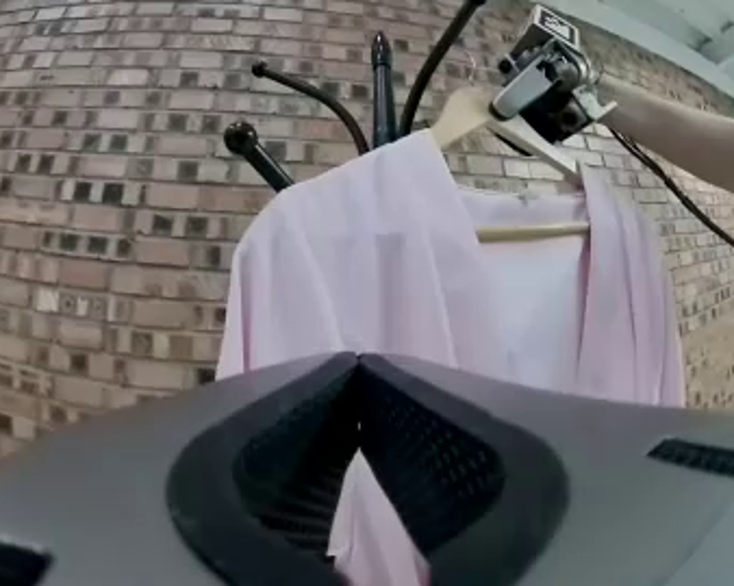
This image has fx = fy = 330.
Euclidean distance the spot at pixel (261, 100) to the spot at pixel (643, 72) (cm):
174.5
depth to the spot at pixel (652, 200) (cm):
99.6
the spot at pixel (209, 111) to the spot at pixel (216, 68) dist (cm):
13.2
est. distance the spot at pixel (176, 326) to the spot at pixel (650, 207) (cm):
154.4
